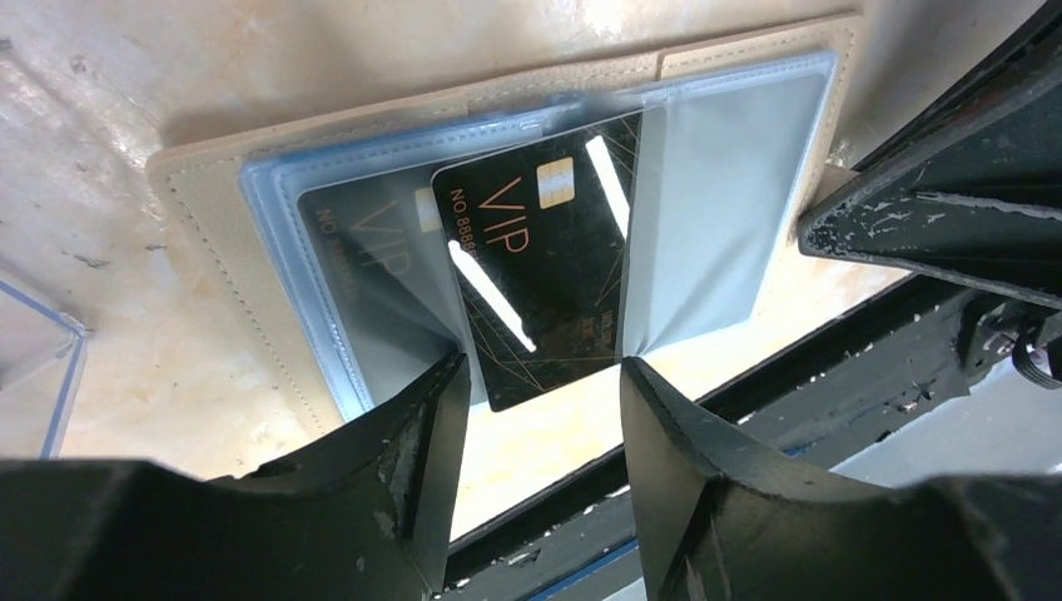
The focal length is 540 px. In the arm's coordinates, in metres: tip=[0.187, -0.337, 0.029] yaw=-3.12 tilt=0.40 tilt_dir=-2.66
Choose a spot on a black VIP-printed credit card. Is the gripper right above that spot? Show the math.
Black VIP-printed credit card: at (532, 200)
Where the gripper would land: (530, 351)
Gap right in the image ≈ 0.001 m
Gap up in the image ≈ 0.048 m
Image right, in the arm's axes = (cos(yaw), sin(yaw)) = (cos(-3.12), sin(-3.12)) = (-1.000, -0.022)
Image up, in the arm's axes = (-sin(yaw), cos(yaw)) = (0.022, -1.000)
Move = gap right × image right + gap up × image up = 0.001 × (-1.000, -0.022) + 0.048 × (0.022, -1.000) = (0.000, -0.048) m
Goal = tip + move = (0.187, -0.337) + (0.000, -0.048) = (0.187, -0.385) m
Distance to move = √(0.000² + (-0.048)²) = 0.048 m
Lined up (within 0.02 m)? 0.048 ≥ 0.02, so no
